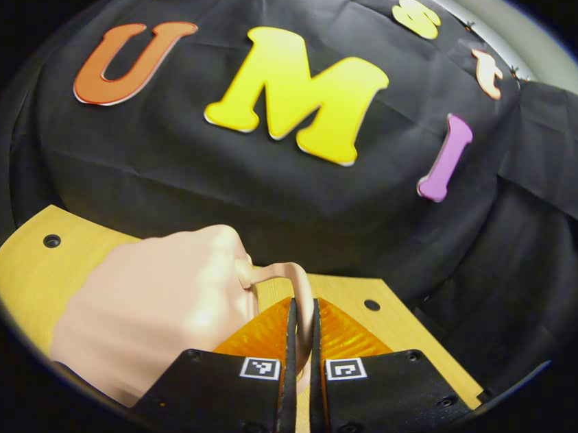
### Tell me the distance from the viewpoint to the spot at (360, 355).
It's roughly 66 millimeters from the lens.

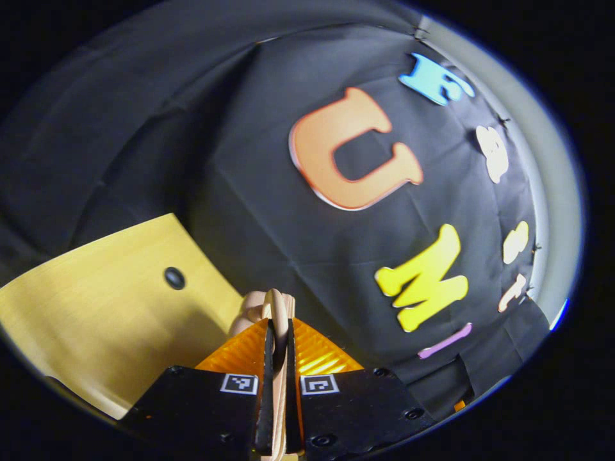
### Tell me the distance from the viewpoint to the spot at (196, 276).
It's roughly 387 millimeters from the lens.

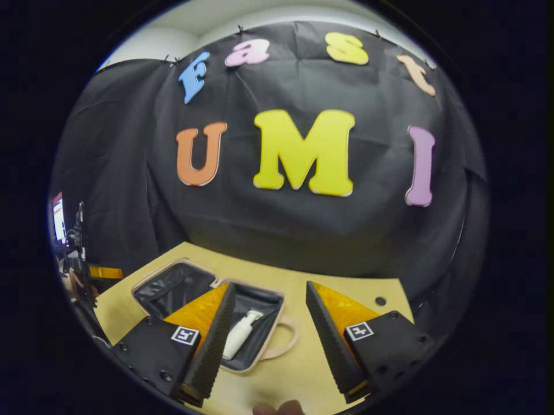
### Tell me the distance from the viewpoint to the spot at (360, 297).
It's roughly 556 millimeters from the lens.

